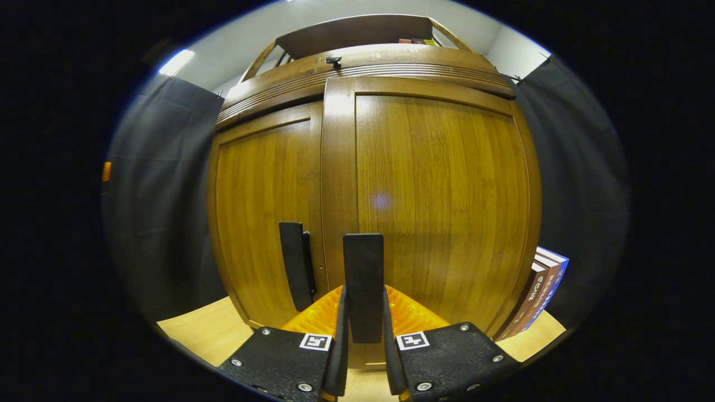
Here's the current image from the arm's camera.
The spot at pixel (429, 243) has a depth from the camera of 19.4 centimetres.
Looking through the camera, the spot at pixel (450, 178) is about 18.6 centimetres away.
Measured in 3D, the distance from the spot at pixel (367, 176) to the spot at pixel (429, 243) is 11.3 centimetres.
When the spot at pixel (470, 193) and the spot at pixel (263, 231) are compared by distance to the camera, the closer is the spot at pixel (470, 193).
